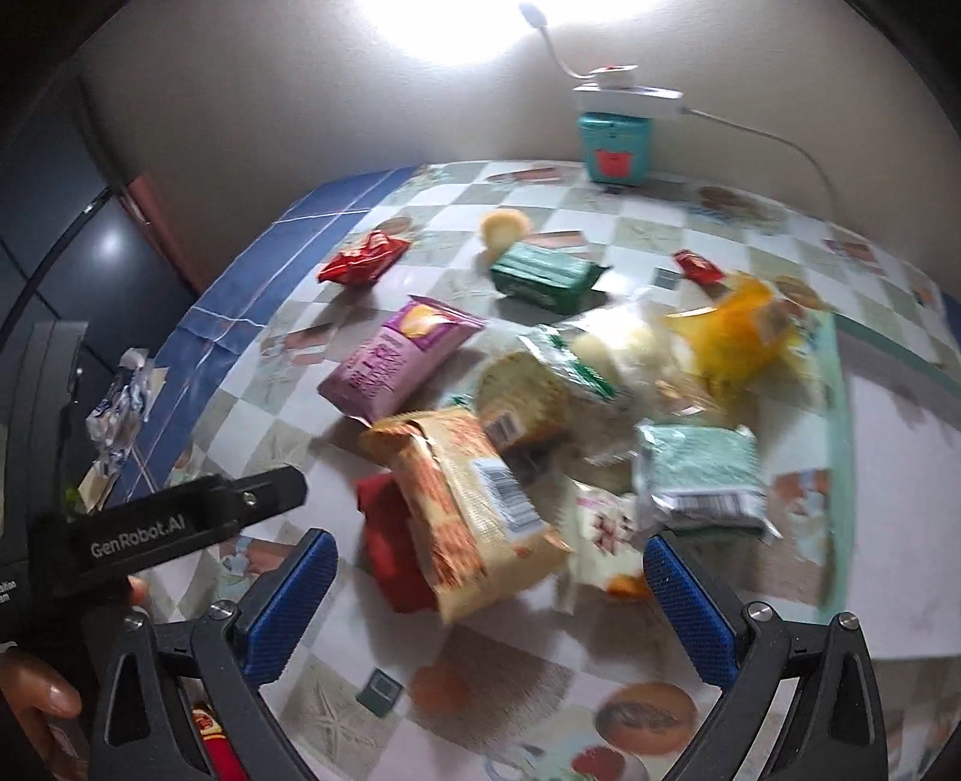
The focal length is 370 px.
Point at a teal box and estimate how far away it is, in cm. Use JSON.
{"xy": [613, 146], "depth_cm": 30.1}
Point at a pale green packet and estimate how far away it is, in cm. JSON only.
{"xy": [700, 478], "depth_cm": 13.7}
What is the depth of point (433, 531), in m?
0.133
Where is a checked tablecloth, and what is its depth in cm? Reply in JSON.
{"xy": [511, 679], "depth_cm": 14.6}
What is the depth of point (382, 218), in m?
0.401
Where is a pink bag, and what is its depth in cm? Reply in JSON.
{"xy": [400, 360], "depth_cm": 21.8}
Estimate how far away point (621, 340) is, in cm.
18.5
